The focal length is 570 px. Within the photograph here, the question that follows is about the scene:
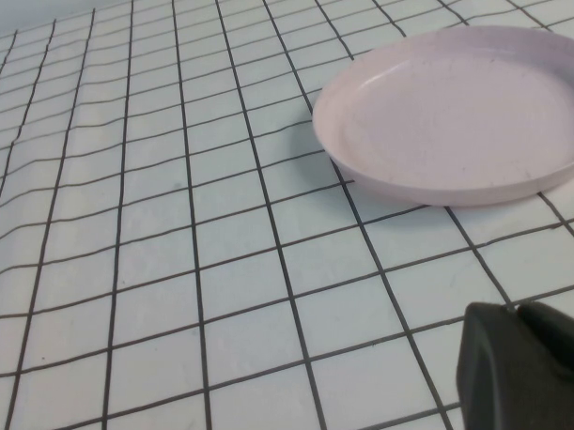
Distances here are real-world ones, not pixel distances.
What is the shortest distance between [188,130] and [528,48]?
0.792 ft

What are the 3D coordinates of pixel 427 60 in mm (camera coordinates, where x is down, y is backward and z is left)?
(-111, -410, -101)

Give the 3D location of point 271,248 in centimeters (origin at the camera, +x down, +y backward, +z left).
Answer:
(1.8, -31.1, 0.8)

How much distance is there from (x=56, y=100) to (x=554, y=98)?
1.298 ft

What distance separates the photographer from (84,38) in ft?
1.957

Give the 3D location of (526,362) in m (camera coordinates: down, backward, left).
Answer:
(0.022, -0.085, -0.036)

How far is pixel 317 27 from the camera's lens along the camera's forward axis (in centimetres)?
50.0

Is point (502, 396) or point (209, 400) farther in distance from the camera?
point (209, 400)

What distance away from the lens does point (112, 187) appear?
38.7 centimetres

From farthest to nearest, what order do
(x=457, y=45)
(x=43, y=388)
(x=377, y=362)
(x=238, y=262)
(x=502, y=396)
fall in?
(x=457, y=45), (x=238, y=262), (x=43, y=388), (x=377, y=362), (x=502, y=396)

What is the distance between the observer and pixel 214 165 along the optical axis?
0.381 meters

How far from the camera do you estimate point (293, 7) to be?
541 millimetres

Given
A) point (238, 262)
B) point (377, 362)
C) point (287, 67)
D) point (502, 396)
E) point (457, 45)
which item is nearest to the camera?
point (502, 396)

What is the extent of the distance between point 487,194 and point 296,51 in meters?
0.246

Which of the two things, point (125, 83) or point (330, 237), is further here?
point (125, 83)

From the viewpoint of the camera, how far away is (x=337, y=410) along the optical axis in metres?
0.234

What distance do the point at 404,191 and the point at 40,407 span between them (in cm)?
20.8

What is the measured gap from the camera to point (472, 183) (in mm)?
312

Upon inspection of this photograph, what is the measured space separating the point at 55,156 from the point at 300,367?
0.907 feet

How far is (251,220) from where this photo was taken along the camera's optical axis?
1.089ft

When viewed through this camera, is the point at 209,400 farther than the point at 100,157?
No

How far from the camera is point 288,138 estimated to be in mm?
386

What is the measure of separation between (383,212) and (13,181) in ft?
0.899
